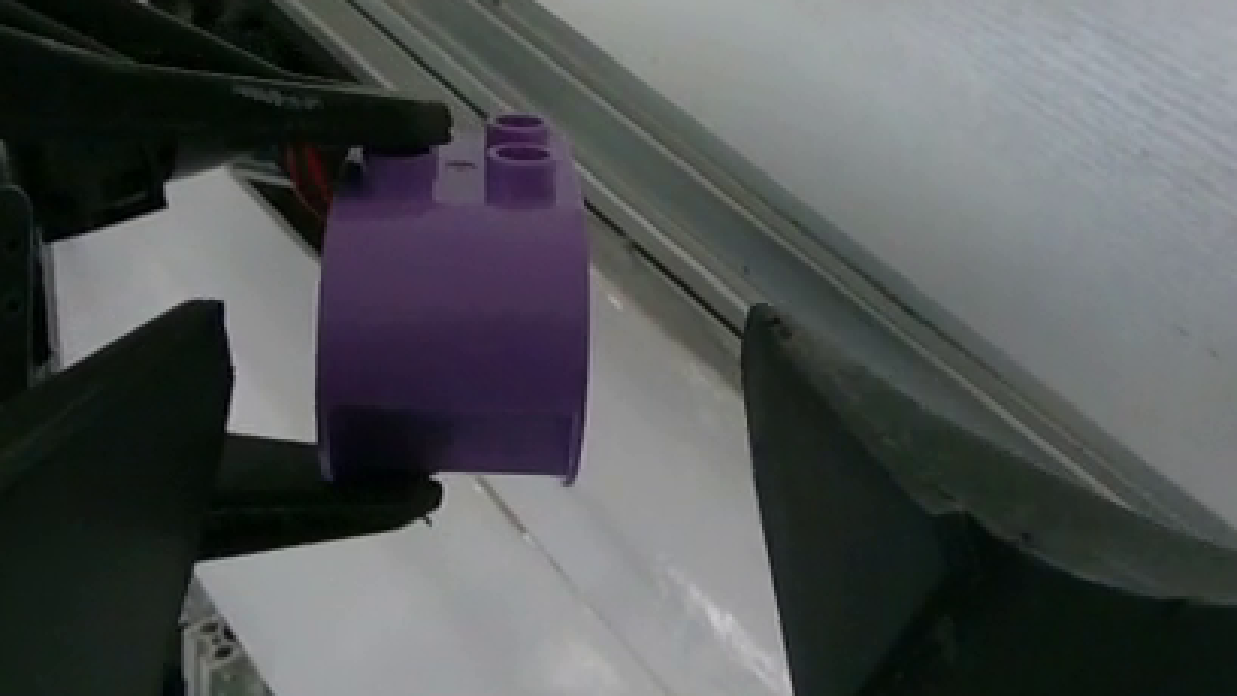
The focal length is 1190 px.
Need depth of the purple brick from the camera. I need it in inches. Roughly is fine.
5
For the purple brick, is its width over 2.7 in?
No.
